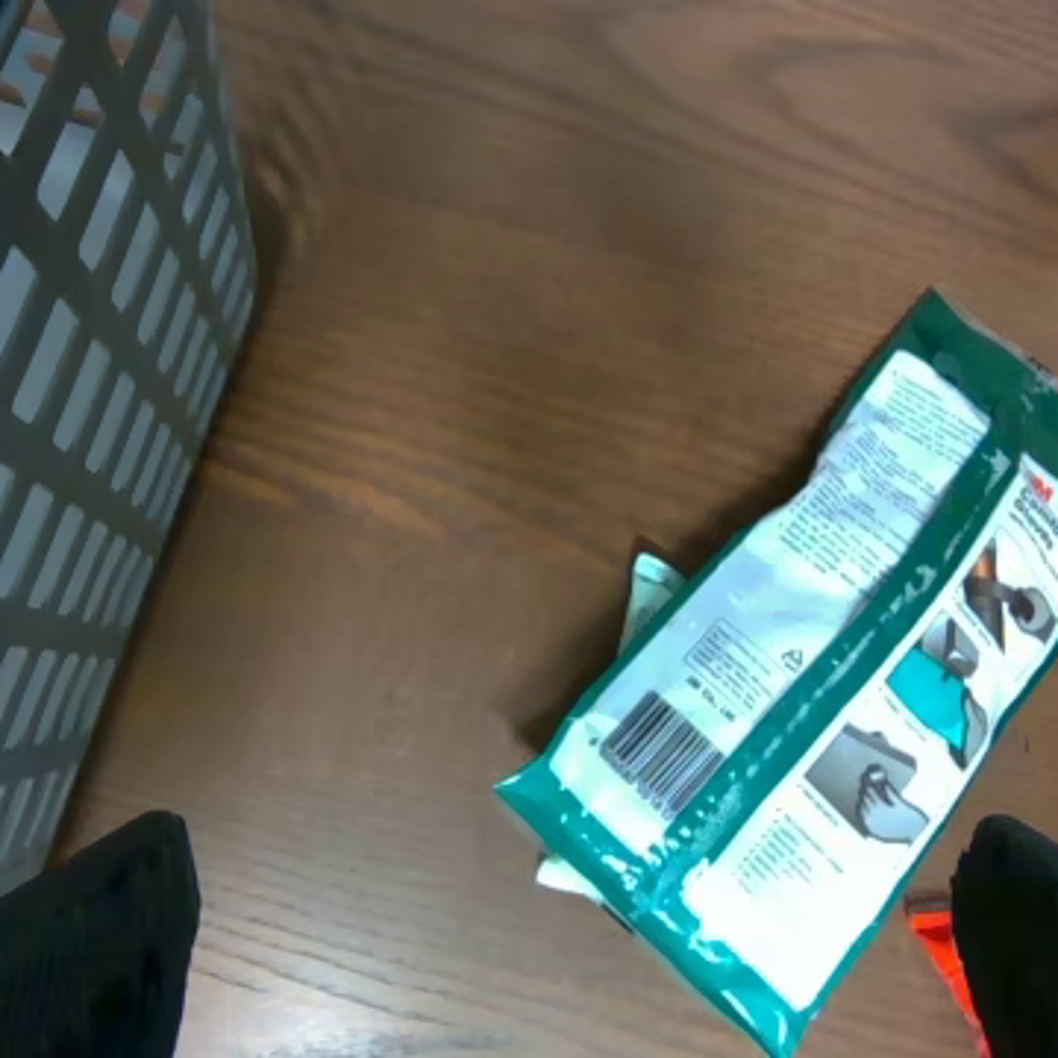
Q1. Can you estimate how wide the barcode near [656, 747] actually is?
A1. 1.4 inches.

